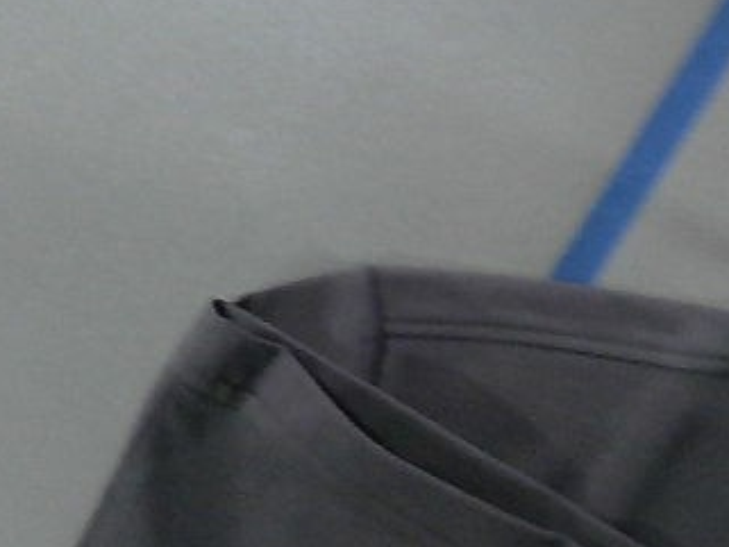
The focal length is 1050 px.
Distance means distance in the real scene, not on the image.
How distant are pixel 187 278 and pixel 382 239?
0.179 ft

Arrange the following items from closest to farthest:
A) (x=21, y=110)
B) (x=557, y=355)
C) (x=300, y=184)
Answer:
1. (x=557, y=355)
2. (x=300, y=184)
3. (x=21, y=110)

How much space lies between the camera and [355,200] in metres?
0.267

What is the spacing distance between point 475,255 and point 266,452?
0.075m

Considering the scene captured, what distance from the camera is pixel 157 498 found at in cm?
28.2

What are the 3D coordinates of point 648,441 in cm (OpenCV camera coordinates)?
(6.7, 3.9, 24.6)

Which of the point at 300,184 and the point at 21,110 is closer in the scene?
the point at 300,184

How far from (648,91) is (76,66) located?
0.153 m

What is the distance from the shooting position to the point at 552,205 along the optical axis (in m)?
0.254

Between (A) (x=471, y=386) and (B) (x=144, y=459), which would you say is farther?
(B) (x=144, y=459)

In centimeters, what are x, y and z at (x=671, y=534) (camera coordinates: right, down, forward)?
(7.2, 6.1, 24.6)

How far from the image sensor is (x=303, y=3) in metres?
0.273

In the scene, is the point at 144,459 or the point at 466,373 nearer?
the point at 466,373

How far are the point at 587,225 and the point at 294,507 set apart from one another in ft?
0.339

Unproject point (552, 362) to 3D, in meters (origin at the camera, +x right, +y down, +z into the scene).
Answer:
(0.045, 0.021, 0.251)

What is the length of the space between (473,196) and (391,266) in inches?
1.06

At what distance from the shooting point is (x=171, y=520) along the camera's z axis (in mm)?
281

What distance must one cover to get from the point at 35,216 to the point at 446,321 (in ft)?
0.393

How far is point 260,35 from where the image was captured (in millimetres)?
277

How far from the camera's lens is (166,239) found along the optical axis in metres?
0.281

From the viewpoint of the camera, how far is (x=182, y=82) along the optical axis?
282mm

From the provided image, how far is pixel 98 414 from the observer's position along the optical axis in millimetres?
287

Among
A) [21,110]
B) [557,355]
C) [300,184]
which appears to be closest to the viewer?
[557,355]
